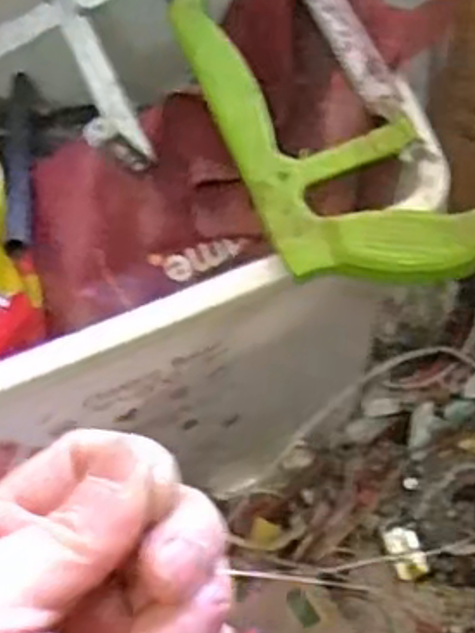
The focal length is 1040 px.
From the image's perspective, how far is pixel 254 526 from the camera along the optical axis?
0.82 metres

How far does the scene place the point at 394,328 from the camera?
0.96 meters

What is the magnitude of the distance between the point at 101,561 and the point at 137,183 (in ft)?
1.66

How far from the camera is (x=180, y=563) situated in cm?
25.1

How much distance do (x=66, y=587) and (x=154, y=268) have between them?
509mm

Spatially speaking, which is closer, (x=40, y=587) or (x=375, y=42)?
(x=40, y=587)

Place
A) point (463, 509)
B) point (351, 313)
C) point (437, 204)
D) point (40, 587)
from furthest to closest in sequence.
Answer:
1. point (463, 509)
2. point (351, 313)
3. point (437, 204)
4. point (40, 587)

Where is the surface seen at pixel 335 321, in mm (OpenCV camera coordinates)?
(68, 4, 718)

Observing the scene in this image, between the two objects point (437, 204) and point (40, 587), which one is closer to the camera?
point (40, 587)

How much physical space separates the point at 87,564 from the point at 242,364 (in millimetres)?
443

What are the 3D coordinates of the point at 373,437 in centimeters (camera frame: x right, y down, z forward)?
(11.2, 9.9, 84.3)

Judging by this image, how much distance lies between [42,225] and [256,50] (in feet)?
0.65

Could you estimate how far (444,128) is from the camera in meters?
0.88

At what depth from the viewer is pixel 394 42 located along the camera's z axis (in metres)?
0.69

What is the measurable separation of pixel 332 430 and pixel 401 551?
0.12 metres

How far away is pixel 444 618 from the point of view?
0.79 meters

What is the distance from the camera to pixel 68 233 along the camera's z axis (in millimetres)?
732

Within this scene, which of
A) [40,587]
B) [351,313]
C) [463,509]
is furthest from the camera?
[463,509]

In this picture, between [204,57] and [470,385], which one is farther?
[470,385]

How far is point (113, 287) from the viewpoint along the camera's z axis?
0.74m

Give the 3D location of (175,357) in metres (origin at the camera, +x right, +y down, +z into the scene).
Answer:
(-0.038, 0.026, 0.640)

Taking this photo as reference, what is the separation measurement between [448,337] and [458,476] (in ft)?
0.42

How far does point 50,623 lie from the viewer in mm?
239
